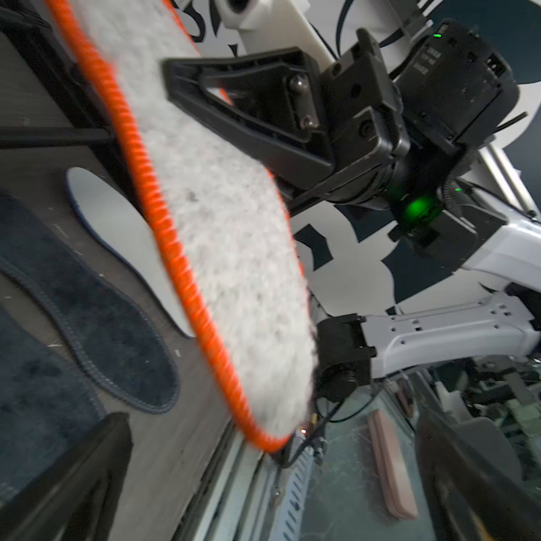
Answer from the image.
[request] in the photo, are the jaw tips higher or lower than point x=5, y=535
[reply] In the photo, the jaw tips appear higher than point x=5, y=535.
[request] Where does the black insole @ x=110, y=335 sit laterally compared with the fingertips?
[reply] My estimate is 14.5 cm left.
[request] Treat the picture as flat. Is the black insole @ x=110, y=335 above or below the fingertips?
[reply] In the picture, the black insole @ x=110, y=335 is above the fingertips.
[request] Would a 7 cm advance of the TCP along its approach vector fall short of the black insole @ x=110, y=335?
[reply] Yep.
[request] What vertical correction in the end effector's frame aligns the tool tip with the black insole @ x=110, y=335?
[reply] You'd move 9.9 cm down.
